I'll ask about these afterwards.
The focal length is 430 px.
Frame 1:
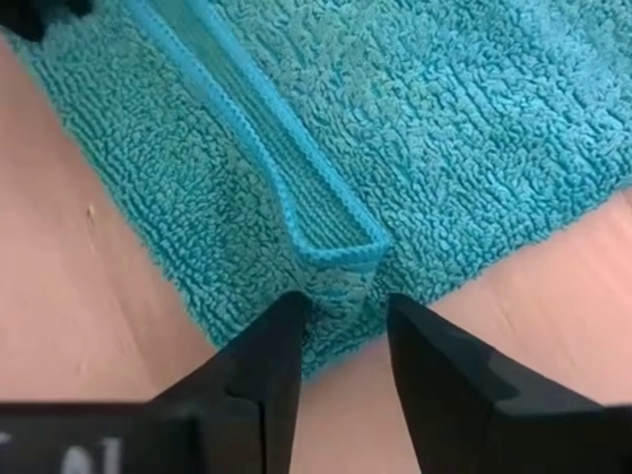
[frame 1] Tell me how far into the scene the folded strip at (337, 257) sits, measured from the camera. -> Depth: 4.5 inches.
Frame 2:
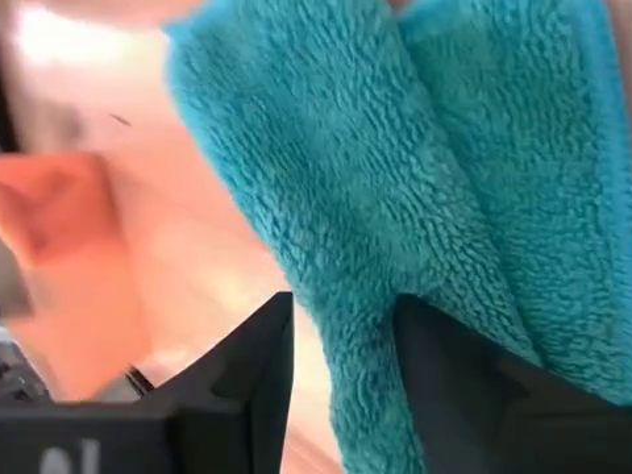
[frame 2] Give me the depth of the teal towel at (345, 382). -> Maybe 4.4 inches.
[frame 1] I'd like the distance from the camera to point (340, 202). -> The depth is 4.7 inches.
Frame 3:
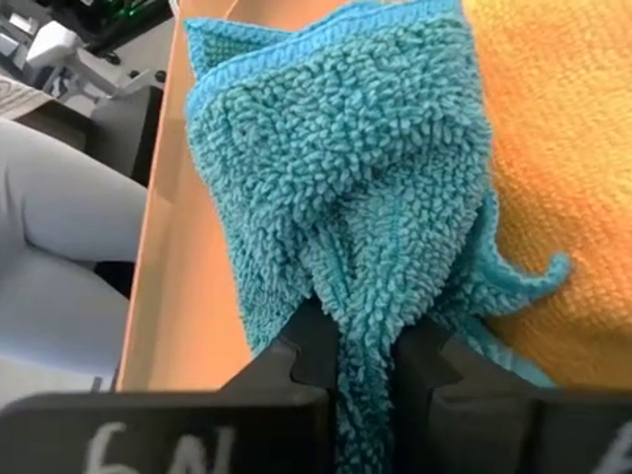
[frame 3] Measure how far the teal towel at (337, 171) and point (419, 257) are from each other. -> Somewhere around 0.9 inches.
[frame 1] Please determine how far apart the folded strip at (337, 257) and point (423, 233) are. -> It's about 1.0 inches.
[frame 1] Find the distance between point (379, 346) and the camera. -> Its depth is about 4.7 inches.
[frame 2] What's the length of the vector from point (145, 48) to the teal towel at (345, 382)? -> Close to 6.7 inches.
